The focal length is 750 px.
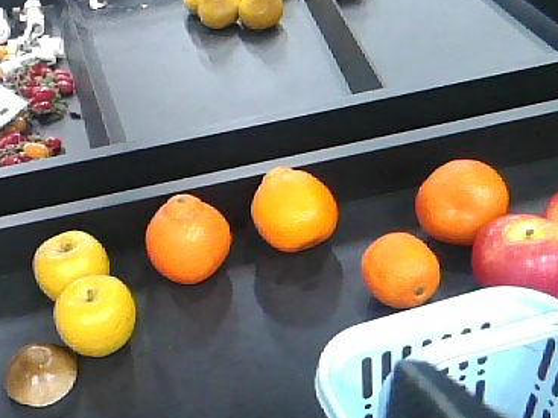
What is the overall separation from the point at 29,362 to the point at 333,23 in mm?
778

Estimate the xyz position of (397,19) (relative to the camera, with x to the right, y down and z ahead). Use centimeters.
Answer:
(19.3, -31.3, 129.2)

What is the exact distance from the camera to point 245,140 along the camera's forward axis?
94.8 centimetres

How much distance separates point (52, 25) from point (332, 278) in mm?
832

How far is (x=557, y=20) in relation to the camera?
1236 millimetres

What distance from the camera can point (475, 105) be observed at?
101.5 centimetres

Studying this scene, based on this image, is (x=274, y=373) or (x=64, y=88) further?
(x=64, y=88)

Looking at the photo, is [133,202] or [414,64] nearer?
[133,202]

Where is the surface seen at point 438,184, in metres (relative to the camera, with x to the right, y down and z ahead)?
(0.165, -0.025, 0.815)

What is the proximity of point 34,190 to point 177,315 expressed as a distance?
0.267 m

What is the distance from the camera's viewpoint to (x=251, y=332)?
0.760 m

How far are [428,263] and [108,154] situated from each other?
404 millimetres

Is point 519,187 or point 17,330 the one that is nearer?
point 17,330

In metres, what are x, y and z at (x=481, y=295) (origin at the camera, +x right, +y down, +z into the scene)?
(0.148, 0.064, 0.580)

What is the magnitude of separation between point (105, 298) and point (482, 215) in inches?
15.27

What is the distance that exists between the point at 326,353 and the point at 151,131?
63.3cm

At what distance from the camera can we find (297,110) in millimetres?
964

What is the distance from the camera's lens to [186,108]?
3.675 feet

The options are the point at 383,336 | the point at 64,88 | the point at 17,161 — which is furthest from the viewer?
the point at 64,88

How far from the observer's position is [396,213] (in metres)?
0.899

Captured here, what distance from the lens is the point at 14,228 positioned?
0.812 meters

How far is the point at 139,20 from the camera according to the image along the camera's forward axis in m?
1.368

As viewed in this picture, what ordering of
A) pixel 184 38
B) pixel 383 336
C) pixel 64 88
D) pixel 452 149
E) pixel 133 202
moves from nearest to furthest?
pixel 383 336
pixel 133 202
pixel 452 149
pixel 64 88
pixel 184 38
